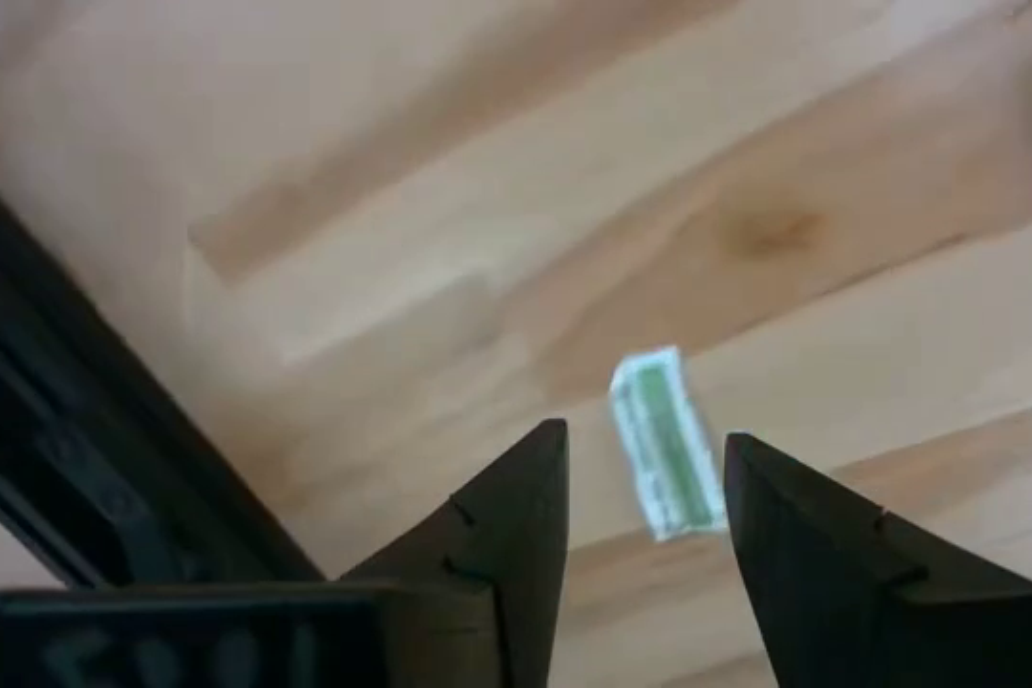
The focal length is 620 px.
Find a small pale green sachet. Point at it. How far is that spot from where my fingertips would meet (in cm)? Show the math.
Where the fingertips would meet: at (647, 458), depth ≈ 11.0 cm
Small pale green sachet: at (662, 444), depth ≈ 16.7 cm
Ahead = object depth - fingertip depth = 16.7 - 11.0 = 5.7 cm
Right of the fingertips ≈ 0.9 cm
Down from the fingertips ≈ 0.6 cm
Distance = √(ahead² + right² + down²) = √(5.7² + 0.9² + 0.6²) = 5.8 cm
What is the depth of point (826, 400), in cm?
15.3
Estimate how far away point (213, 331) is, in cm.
17.9
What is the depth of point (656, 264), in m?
0.15
